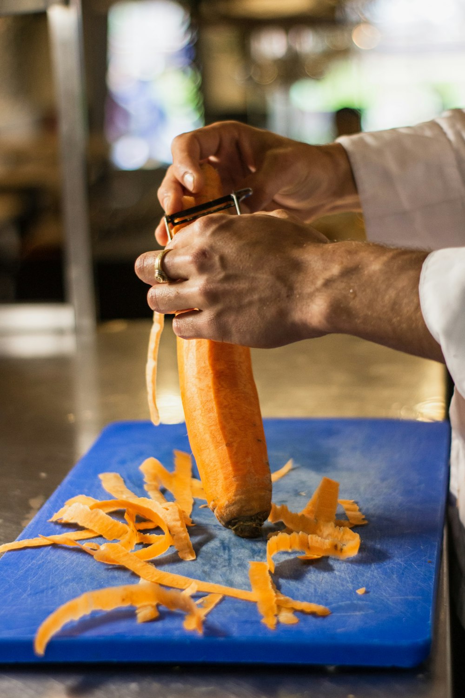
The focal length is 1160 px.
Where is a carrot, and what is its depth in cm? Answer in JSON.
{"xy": [224, 417], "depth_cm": 75.0}
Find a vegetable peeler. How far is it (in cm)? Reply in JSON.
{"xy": [206, 209], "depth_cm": 76.7}
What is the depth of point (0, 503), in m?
0.83
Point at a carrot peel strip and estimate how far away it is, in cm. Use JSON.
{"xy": [111, 603], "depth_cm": 63.4}
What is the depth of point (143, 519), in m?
0.77
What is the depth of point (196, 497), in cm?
80.8
